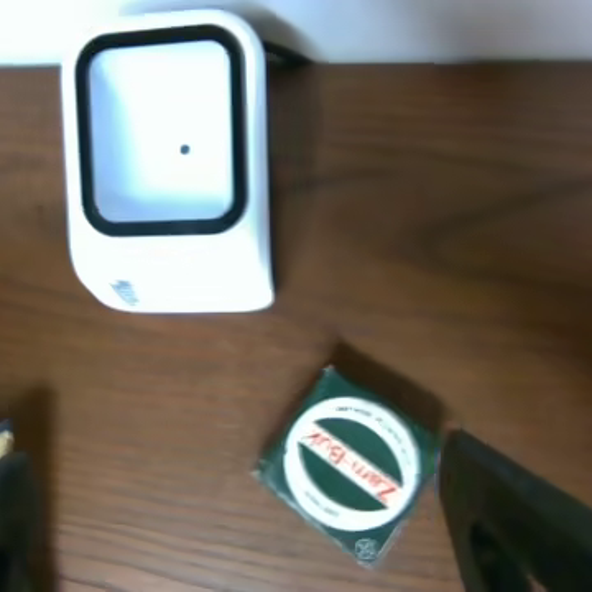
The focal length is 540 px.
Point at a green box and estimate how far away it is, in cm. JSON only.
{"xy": [346, 467], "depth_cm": 23.0}
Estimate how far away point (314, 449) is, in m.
0.234
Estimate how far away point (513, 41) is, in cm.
27.0
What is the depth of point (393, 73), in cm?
29.5
